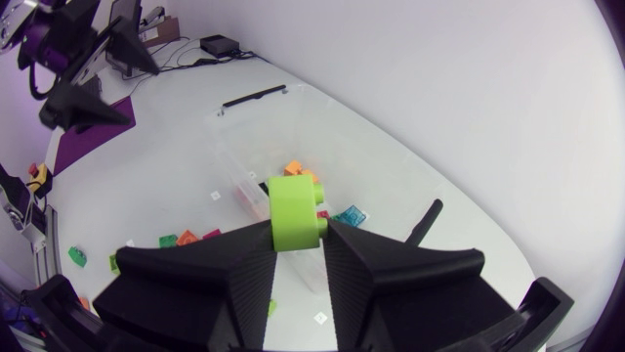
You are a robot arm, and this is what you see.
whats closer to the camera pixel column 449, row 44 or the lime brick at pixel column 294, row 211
lime brick at pixel column 294, row 211

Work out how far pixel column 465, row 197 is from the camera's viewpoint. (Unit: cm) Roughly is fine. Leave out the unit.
46

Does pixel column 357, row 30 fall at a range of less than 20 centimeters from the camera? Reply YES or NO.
NO

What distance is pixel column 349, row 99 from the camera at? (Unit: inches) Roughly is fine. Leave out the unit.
26

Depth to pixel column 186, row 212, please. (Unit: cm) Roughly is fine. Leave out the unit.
36

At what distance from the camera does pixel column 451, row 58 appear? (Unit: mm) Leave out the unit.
370

